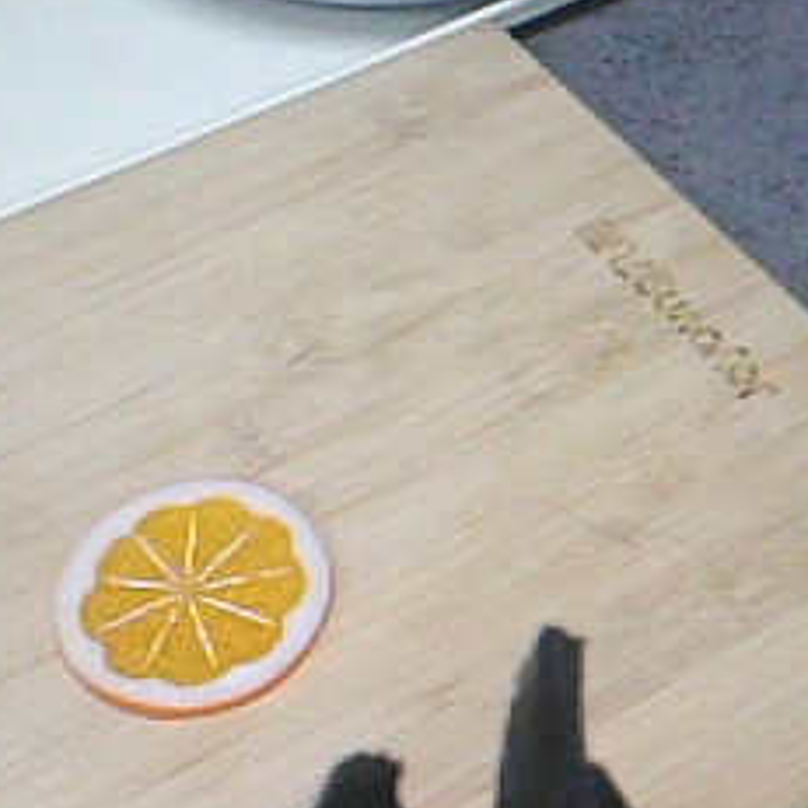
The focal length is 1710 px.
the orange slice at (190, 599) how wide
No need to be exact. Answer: Best guess: 6 centimetres.
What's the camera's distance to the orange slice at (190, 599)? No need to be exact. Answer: Maybe 36 centimetres.
